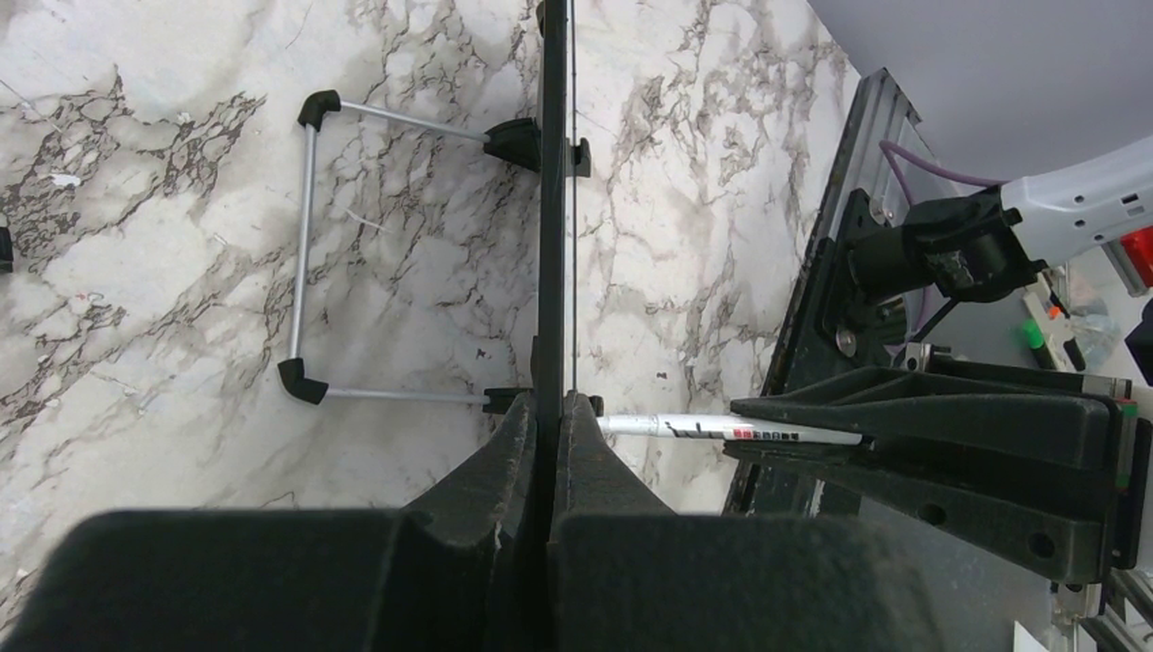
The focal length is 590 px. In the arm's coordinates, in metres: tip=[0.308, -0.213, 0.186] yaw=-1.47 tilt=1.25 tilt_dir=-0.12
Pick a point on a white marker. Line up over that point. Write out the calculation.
White marker: at (694, 427)
Going straight down, the gripper lands at: (370, 462)
Error right in the image ≈ 0.098 m
Error up in the image ≈ 0.009 m
Image right, in the arm's axes = (cos(yaw), sin(yaw)) = (cos(-1.47), sin(-1.47)) = (0.101, -0.995)
Image up, in the arm's axes = (-sin(yaw), cos(yaw)) = (0.995, 0.101)
Move = error right × image right + error up × image up = 0.098 × (0.101, -0.995) + 0.009 × (0.995, 0.101) = (0.019, -0.097) m
New position = tip + move = (0.308, -0.213) + (0.019, -0.097) = (0.327, -0.310) m
Length of the move = √(0.019² + (-0.097)²) = 0.099 m
Lined up already (within 0.02 m)? 0.099 ≥ 0.02, so no
